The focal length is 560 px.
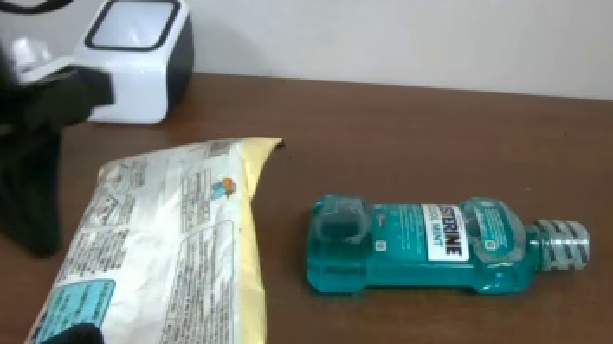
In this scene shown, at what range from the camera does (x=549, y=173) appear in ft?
1.50

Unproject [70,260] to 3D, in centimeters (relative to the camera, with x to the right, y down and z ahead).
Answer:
(-13.1, 4.9, 33.7)

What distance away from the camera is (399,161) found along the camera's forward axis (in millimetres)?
479

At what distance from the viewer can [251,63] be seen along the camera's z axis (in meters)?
0.64

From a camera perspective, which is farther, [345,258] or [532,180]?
[532,180]

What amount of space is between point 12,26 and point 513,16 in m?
0.56

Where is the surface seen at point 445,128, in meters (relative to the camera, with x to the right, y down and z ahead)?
(0.135, -0.042, 0.529)

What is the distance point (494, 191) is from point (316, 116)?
0.20 meters

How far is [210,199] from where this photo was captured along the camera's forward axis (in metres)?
0.36

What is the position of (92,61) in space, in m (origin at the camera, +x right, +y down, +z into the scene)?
(-0.187, -0.099, 0.520)

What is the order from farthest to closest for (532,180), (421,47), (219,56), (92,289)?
(219,56)
(421,47)
(532,180)
(92,289)

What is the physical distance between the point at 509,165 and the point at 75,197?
0.35 meters

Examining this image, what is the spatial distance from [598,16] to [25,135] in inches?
20.48

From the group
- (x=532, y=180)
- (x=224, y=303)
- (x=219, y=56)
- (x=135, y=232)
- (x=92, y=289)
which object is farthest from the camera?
(x=219, y=56)

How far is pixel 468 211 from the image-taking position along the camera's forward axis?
349mm

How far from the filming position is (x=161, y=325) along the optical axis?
28.6 cm

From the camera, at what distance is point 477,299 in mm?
336

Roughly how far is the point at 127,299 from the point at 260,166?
0.12 m

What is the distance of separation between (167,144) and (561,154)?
352 millimetres

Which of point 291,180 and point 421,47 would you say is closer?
point 291,180

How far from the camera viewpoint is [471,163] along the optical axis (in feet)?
1.56

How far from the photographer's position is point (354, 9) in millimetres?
586

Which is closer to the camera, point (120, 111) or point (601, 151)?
point (601, 151)
